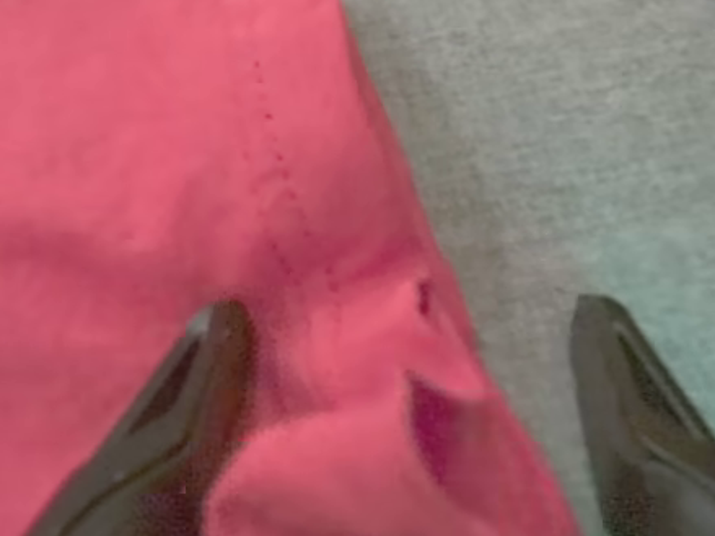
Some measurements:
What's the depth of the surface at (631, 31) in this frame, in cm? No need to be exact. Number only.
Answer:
13
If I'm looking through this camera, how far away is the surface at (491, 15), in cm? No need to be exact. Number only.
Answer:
13
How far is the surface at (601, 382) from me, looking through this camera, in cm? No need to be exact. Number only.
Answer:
9
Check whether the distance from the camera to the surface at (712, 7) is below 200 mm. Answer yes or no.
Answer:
yes
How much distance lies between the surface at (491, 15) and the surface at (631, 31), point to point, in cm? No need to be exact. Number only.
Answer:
2
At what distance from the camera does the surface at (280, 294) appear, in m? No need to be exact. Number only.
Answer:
0.10
